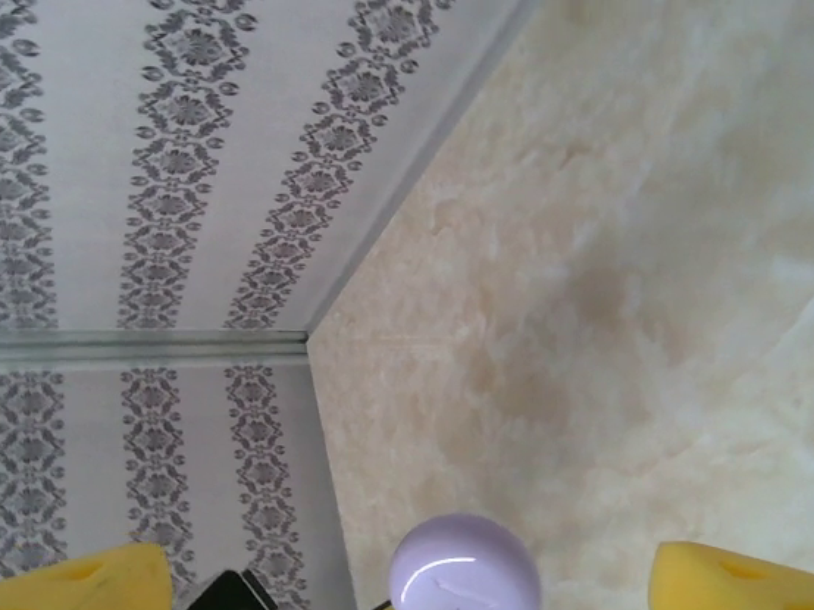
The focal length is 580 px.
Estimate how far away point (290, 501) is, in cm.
78.1
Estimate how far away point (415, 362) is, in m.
0.56
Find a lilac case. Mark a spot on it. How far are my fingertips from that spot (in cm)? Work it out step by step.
Where the fingertips would meet: at (411, 571), depth ≈ 9.3 cm
Lilac case: at (463, 579), depth ≈ 17.4 cm
Forward = object depth − fingertip depth = 17.4 − 9.3 = 8.1 cm
Right of the fingertips ≈ 1.6 cm
Down from the fingertips ≈ 3.3 cm
Distance = √(forward² + right² + down²) = √(8.1² + 1.6² + 3.3²) = 8.9 cm
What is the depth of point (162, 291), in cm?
68.8
